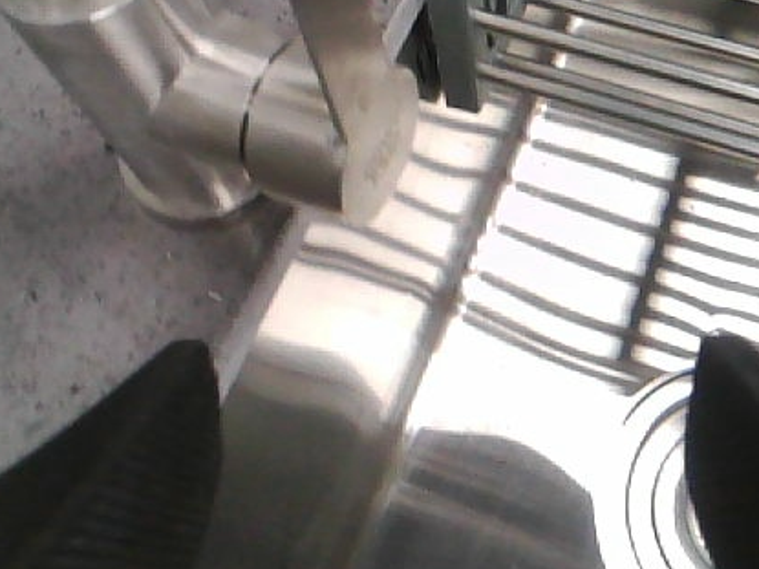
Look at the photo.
Q: Is the gripper currently to the right of the faucet lever at 342,75, so that it must move left?
A: yes
Q: How far do you have to raise or lower the gripper, in its own frame, to point straight at the faucet lever at 342,75? I need it in m.
A: About 0.018 m up.
Q: Would a 0.2 m advance of the TCP along its approach vector fall short of the faucet lever at 342,75?
A: no
